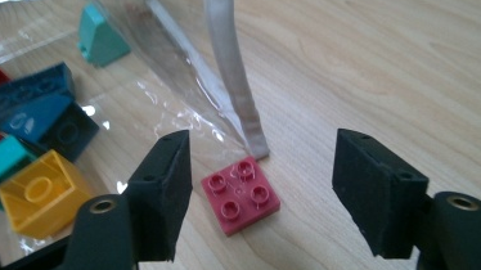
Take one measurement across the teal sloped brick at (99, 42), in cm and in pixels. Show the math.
Actual size ≈ 3.8 cm
Edges: (80, 19), (113, 60)
Size in the image = sqrt((113 - 80)^2 + (60 - 19)^2) = 53 px
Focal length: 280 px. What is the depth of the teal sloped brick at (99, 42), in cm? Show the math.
Depth = focal length * actual size / size in the image = 280 * 3.8 / 53 = 20.1 cm
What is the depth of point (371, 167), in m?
0.08
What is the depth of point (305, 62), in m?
0.20
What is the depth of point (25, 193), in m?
0.14
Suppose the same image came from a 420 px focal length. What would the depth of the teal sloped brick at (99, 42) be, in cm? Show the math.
Depth = focal length * actual size / size in the image = 420 * 3.8 / 53 = 30.1 cm
